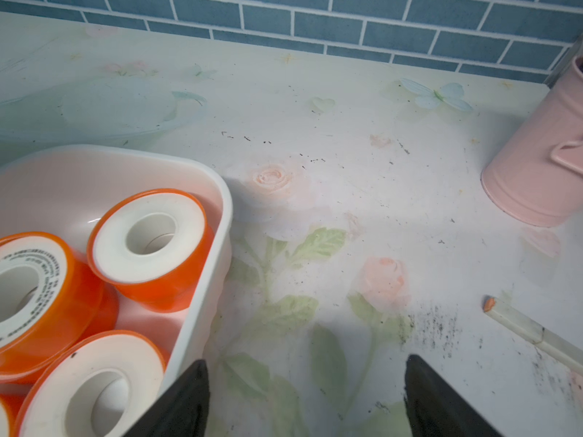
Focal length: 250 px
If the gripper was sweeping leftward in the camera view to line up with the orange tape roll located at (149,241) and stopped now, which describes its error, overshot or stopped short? stopped short
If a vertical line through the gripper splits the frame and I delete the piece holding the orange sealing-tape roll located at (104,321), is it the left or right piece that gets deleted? left
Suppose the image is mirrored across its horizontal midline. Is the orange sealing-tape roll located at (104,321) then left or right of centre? left
